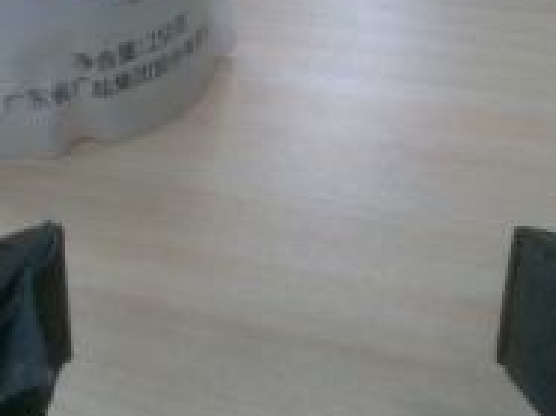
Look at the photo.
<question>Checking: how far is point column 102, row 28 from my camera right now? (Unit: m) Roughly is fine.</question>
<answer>Around 0.15m.</answer>
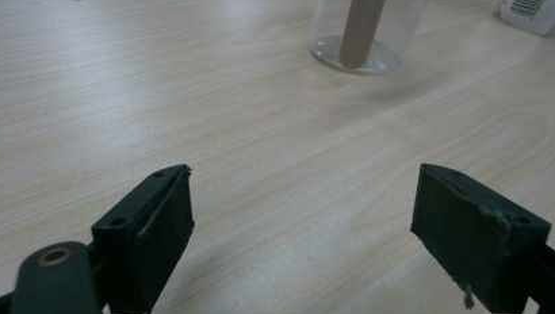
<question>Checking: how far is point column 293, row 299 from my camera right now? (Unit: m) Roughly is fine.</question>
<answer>Around 0.10m.</answer>
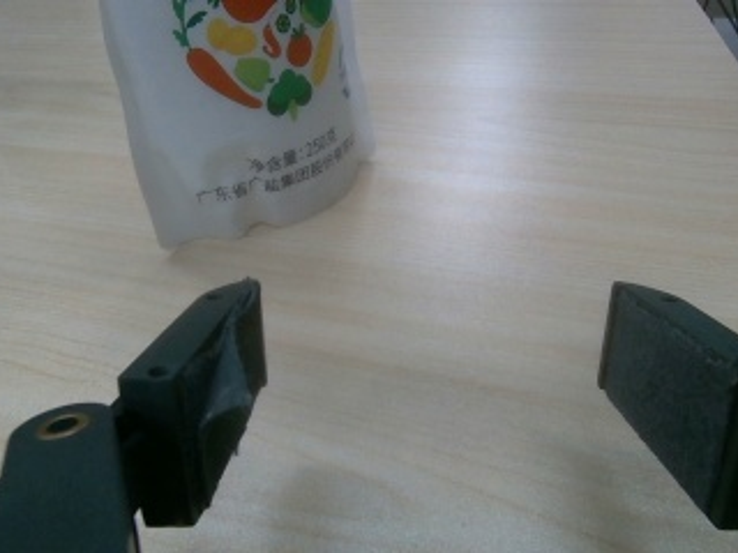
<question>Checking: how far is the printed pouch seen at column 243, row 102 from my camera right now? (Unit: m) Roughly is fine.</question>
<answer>Around 0.15m.</answer>
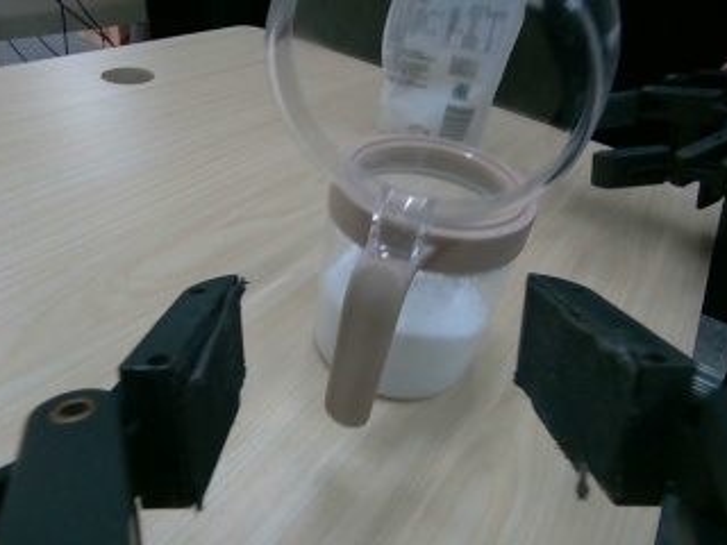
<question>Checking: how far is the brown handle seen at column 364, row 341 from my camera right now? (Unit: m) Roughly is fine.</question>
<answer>Around 0.15m.</answer>
